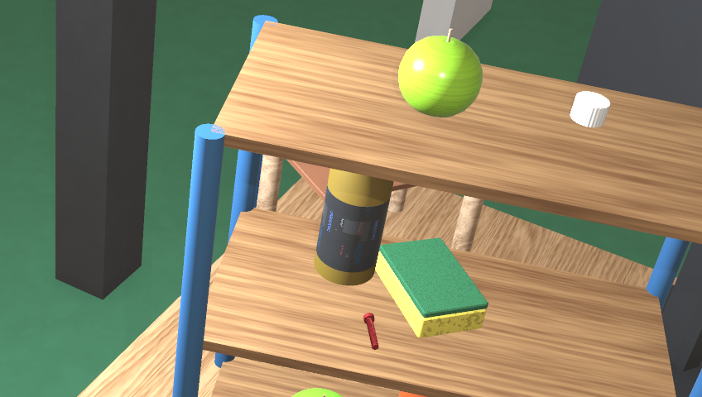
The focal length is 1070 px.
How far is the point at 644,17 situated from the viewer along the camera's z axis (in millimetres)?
1226

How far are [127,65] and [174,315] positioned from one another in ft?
3.496

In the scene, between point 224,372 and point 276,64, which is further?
point 224,372

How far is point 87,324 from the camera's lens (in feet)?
7.659

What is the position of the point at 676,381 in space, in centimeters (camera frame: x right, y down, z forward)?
(36.7, 20.6, 120.2)

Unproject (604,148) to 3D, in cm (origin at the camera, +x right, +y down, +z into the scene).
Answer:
(19.4, -3.8, 81.6)

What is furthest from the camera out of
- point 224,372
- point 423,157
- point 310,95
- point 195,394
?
point 224,372

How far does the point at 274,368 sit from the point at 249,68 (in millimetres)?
400

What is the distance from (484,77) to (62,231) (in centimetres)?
165.7

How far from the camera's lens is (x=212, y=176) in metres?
0.757

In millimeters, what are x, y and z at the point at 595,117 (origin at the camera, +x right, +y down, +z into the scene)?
(192, -64, 836)

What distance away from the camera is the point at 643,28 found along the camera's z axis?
1.230 meters

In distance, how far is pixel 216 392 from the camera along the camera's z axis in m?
1.078

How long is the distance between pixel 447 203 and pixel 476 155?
0.676 m

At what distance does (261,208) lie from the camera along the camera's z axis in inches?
50.72

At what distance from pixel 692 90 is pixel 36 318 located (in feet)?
5.276

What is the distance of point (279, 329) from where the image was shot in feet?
2.884

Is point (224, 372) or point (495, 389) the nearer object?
point (495, 389)

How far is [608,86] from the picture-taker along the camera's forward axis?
1.297m

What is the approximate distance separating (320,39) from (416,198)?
580 mm

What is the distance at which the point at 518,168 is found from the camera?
771 millimetres

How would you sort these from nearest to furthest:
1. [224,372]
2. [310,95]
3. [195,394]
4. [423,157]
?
[423,157]
[310,95]
[195,394]
[224,372]
